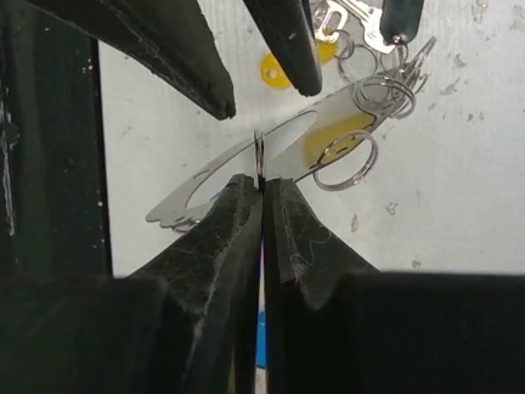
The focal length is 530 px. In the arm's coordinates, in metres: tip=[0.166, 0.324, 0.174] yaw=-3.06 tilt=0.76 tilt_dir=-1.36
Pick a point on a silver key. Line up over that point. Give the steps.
Silver key: pixel (367, 13)
Going straight down, the gripper lands at: (300, 120)
Error right in the picture ≈ 0.039 m
Error up in the picture ≈ 0.062 m
Picture right, in the arm's axes = (cos(yaw), sin(yaw)) = (cos(-3.06), sin(-3.06)) = (-0.997, -0.082)
Picture up, in the arm's axes = (-sin(yaw), cos(yaw)) = (0.082, -0.997)
Move = error right × picture right + error up × picture up = 0.039 × (-0.997, -0.082) + 0.062 × (0.082, -0.997) = (-0.034, -0.065) m
New position = tip + move = (0.166, 0.324) + (-0.034, -0.065) = (0.132, 0.259) m
Distance to move = √((-0.034)² + (-0.065)²) = 0.073 m
Already lined up (within 0.02 m)? 0.073 ≥ 0.02, so no
